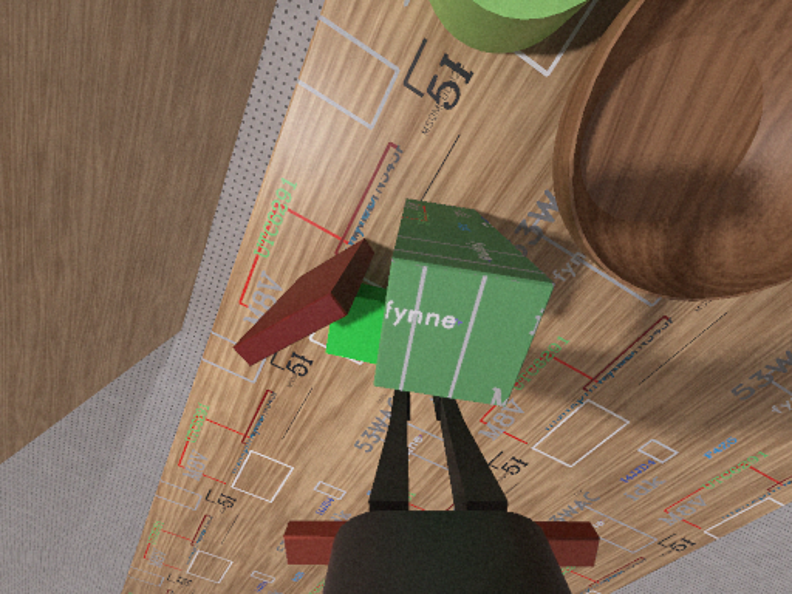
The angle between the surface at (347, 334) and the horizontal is 0°.
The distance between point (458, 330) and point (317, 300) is 6.8 cm.
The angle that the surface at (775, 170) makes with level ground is 45°.
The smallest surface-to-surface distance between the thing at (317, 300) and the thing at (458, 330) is 1.7 cm.
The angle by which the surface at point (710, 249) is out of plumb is 33°.
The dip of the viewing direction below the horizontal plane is 65°.
